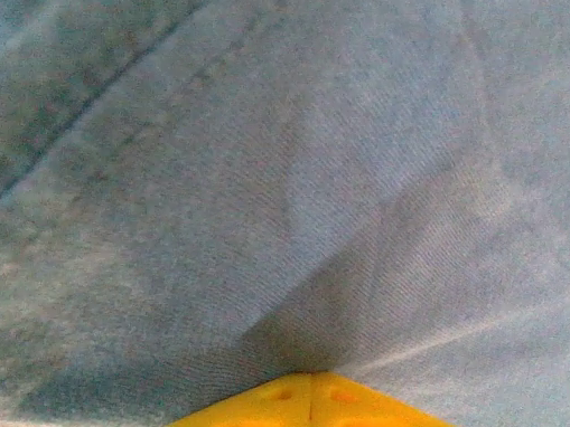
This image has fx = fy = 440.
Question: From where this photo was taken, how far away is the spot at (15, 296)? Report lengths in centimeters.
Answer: ~6.1 centimeters

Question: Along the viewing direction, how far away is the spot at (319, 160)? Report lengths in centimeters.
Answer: ~7.5 centimeters

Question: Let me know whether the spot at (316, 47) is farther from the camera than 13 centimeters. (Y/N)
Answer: N

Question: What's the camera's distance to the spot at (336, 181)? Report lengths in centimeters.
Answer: ~7.9 centimeters

